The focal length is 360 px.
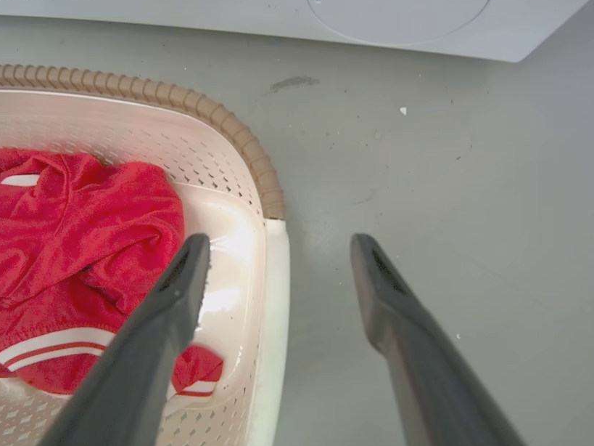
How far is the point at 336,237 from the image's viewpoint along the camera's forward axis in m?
0.32

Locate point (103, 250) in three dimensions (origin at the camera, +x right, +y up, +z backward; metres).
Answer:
(-0.145, -0.021, -0.259)

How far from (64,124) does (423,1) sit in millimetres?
270

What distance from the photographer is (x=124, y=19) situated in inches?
13.00

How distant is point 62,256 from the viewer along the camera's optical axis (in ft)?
0.81

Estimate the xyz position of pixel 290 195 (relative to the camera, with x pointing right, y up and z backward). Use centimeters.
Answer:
(-0.7, 2.5, -32.8)

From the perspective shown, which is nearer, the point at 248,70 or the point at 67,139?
the point at 67,139

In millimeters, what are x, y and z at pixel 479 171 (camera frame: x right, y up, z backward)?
(158, 45, -322)

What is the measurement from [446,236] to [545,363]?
13.1cm

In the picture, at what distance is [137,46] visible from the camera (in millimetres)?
350

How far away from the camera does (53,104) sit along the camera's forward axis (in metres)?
0.22

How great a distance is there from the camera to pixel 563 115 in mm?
324

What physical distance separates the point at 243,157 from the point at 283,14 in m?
0.16

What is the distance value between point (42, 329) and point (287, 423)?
20.8cm

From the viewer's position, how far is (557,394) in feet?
0.99

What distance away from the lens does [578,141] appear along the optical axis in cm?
32.1

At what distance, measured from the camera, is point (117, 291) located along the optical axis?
27.4 centimetres

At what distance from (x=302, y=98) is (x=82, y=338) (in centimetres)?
27.3

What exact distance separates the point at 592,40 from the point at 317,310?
34.6 cm
